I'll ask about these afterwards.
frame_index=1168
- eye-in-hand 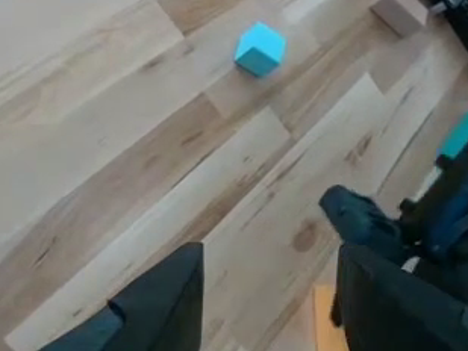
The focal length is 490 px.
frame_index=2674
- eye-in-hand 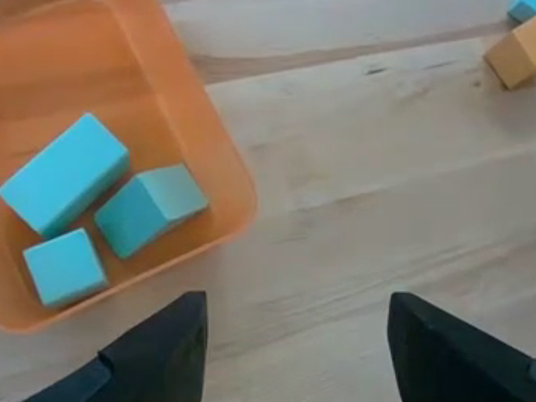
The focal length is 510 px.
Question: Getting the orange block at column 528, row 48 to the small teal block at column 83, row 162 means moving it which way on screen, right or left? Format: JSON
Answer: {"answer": "left"}

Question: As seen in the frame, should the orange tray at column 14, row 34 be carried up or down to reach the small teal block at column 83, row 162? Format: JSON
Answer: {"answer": "down"}

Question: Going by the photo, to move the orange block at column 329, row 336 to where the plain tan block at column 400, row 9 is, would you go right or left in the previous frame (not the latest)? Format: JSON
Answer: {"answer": "right"}

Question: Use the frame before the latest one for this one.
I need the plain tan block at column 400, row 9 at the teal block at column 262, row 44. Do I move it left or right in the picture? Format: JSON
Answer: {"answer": "left"}

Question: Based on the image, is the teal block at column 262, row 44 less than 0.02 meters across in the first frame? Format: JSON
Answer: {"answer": false}

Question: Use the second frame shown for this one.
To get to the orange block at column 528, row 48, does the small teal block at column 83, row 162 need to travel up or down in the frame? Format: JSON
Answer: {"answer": "up"}

